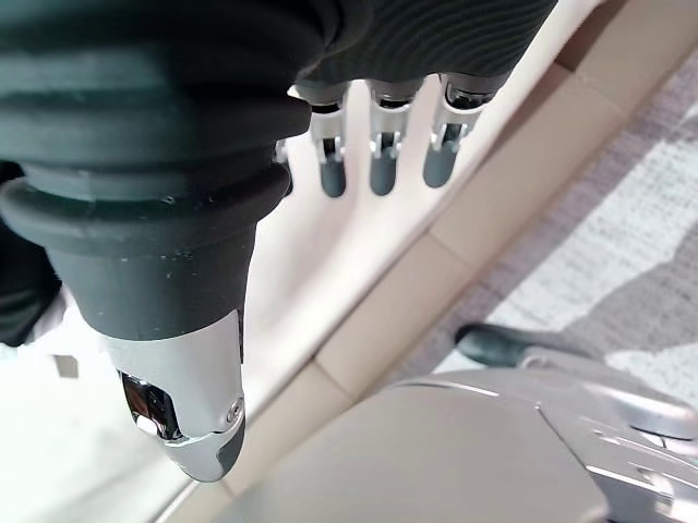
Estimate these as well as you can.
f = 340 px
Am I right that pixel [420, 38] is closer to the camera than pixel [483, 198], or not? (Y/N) Y
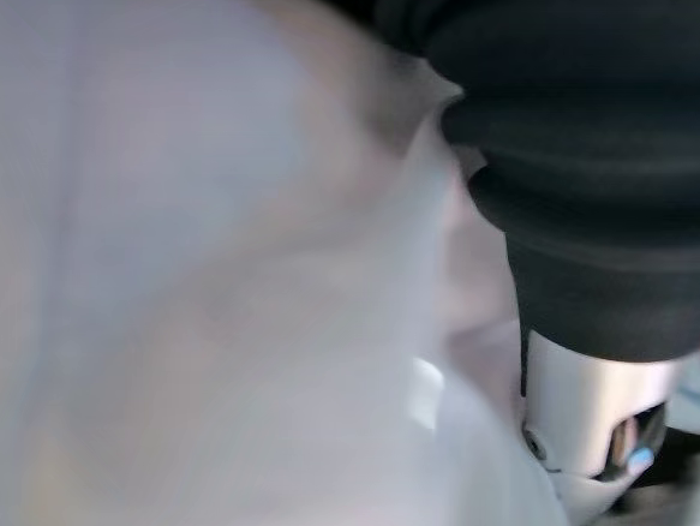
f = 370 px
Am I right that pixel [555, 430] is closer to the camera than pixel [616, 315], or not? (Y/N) N
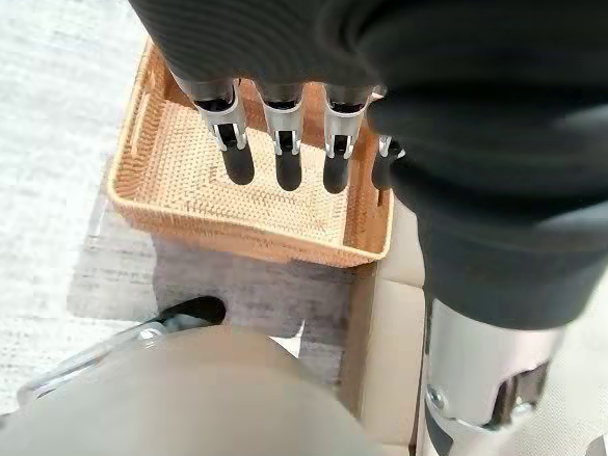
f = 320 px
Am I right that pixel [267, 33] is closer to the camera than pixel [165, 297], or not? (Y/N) Y
